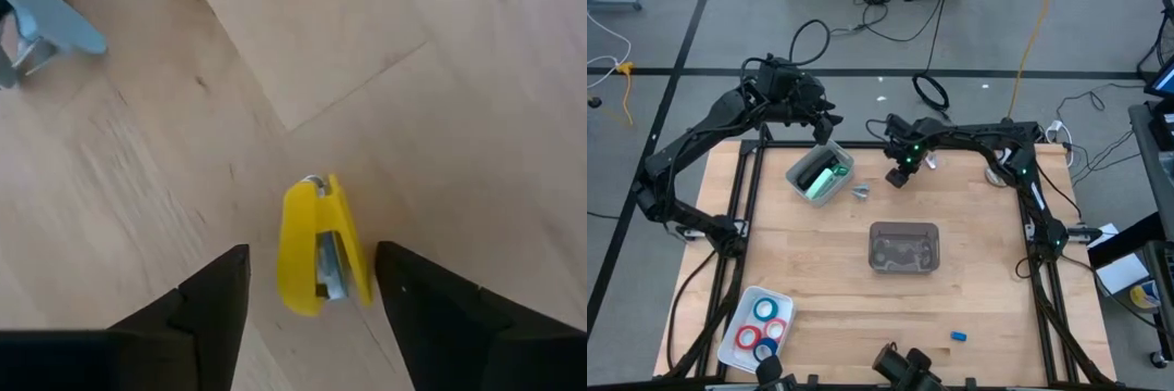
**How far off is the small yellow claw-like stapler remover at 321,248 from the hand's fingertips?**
0.007m

